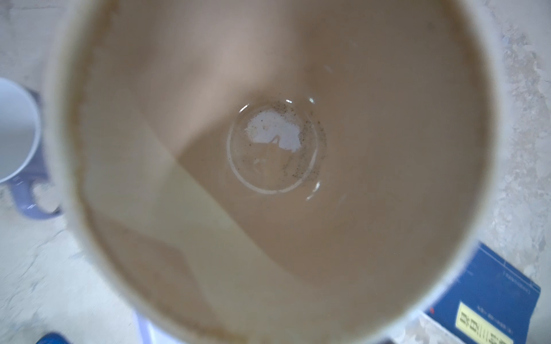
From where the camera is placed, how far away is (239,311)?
62mm

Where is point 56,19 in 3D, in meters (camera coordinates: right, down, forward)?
(-0.287, -0.189, 0.265)

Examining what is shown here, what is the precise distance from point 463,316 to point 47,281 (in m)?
0.547

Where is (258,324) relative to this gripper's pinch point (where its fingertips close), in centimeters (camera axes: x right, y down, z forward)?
(-0.1, -0.5, -3.4)

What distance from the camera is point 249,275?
77mm

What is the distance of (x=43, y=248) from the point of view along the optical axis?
0.247m

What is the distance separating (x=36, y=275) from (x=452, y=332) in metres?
0.541

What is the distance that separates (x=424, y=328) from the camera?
27.3 centimetres

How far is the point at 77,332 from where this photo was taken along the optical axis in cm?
24.4

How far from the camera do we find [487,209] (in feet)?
0.169

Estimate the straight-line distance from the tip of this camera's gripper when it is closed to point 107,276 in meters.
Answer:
0.064

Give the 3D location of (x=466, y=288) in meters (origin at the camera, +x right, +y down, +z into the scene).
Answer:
(0.280, 0.159, 0.268)

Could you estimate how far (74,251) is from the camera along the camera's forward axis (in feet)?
0.819

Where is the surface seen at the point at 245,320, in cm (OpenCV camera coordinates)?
(-0.6, 4.6, 6.1)

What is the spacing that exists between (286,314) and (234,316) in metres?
0.017

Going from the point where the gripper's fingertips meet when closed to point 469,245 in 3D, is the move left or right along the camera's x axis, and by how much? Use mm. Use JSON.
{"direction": "right", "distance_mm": 56}

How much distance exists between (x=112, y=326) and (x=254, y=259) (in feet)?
0.968

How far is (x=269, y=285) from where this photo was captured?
76mm

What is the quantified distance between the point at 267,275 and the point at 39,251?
0.339m

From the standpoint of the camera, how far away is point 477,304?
0.267m

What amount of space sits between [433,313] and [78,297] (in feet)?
1.510
